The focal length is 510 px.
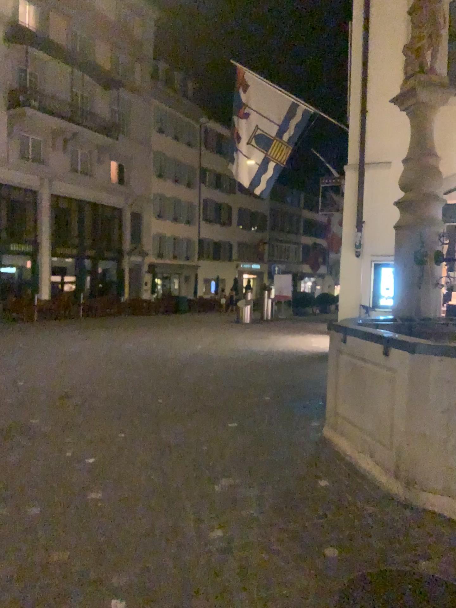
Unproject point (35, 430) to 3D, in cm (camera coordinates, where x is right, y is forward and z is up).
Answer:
(-180, 479, -124)

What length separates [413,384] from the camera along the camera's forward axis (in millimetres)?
3500

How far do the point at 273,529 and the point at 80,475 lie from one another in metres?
1.64

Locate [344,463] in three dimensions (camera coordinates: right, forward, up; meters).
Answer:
(0.96, 4.18, -1.36)

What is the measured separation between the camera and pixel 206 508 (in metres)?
3.47

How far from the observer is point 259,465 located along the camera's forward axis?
4141 mm

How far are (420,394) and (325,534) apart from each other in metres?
1.11

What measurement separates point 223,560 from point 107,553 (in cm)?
67

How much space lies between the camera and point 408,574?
270 cm

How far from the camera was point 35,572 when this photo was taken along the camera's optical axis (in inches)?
106

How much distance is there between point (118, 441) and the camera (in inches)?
182

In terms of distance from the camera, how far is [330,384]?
4816 mm

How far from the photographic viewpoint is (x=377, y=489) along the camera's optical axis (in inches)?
145

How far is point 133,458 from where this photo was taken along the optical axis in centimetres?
430

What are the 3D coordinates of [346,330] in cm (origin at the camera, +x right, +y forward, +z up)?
(107, 455, -29)
